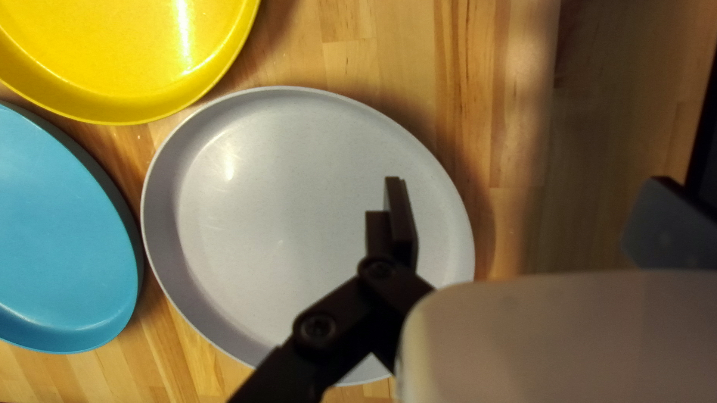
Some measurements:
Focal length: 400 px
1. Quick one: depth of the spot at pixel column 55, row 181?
0.327 metres
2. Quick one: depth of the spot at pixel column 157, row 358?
0.399 metres
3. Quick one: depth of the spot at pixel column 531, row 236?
0.282 metres
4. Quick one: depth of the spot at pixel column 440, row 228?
0.286 metres
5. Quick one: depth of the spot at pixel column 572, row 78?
0.236 metres
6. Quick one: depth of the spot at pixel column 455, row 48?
0.240 metres
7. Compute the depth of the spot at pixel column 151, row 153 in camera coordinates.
0.306 metres
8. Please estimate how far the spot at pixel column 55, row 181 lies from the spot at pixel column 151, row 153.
0.095 metres
